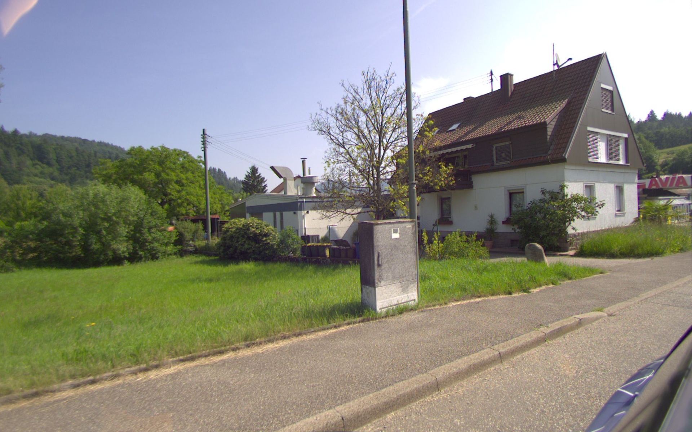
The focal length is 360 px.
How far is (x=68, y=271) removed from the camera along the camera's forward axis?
21362 mm

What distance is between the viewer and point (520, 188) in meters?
19.9

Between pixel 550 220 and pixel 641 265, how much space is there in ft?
27.2

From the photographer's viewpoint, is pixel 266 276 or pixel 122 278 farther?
pixel 122 278

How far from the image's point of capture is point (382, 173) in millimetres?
17424

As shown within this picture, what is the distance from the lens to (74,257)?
2604cm

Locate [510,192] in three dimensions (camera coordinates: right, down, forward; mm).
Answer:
(11310, -1238, 23906)

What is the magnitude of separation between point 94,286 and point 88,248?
14707mm

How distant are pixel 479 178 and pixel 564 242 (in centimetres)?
596

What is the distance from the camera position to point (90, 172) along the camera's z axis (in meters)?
45.1

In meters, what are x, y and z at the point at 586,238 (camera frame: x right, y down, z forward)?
(10.91, 1.13, 15.90)

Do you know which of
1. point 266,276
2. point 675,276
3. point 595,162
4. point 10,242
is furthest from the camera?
point 10,242

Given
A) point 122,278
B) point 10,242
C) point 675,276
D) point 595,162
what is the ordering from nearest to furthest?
point 675,276 < point 122,278 < point 595,162 < point 10,242

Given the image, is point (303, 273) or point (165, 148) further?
point (165, 148)

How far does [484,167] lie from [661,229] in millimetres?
8634

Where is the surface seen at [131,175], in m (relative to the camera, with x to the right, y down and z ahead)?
(-25.61, -4.34, 43.74)

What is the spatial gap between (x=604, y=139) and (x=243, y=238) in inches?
840

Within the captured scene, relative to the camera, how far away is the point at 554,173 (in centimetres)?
1819

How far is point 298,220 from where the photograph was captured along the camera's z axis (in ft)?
90.0

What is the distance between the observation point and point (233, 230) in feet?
74.6

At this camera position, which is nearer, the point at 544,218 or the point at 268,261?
the point at 544,218

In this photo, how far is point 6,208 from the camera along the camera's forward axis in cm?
5601

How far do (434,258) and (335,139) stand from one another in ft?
28.1
